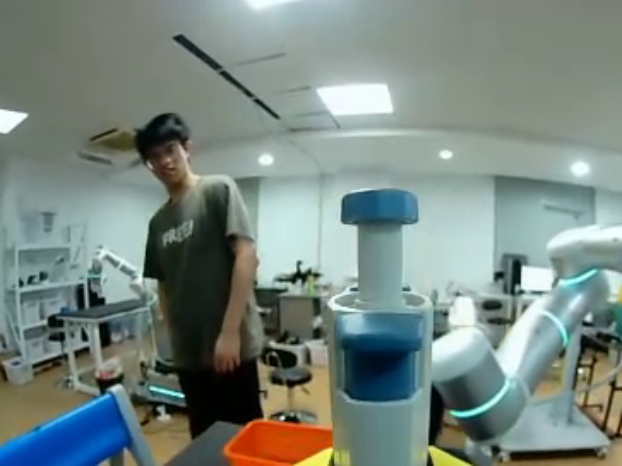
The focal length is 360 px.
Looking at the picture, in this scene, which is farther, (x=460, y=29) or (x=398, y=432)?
(x=460, y=29)

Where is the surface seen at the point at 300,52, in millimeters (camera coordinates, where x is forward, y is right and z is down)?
(2395, -125, -1308)

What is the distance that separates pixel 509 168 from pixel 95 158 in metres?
5.480

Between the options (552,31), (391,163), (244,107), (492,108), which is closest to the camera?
(552,31)

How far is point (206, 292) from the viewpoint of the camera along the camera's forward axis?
1.108 metres

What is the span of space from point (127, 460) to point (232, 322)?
1.617 m

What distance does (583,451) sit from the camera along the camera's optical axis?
4.955ft

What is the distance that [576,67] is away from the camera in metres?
1.900

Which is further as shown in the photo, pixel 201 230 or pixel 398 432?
pixel 201 230

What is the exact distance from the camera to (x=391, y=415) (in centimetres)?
7.4

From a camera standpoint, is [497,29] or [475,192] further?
[475,192]

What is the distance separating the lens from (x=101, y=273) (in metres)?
2.682

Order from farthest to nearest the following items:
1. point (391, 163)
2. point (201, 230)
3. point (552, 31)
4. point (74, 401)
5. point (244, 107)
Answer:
point (391, 163)
point (244, 107)
point (74, 401)
point (552, 31)
point (201, 230)

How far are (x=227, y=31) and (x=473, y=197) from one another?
167.42 inches

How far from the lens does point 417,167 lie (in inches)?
201.10

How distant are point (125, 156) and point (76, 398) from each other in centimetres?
301.7

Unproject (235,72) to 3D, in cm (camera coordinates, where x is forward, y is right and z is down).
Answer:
(267.2, -63.3, -129.1)

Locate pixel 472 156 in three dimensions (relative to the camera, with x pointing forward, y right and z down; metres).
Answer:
(4.256, 1.972, -1.047)

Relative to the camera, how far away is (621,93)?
6.445 ft

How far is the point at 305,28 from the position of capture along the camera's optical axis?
82.01 inches

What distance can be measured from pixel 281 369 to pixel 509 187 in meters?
4.423

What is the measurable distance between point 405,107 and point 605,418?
3145 mm

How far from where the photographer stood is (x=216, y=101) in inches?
126.25
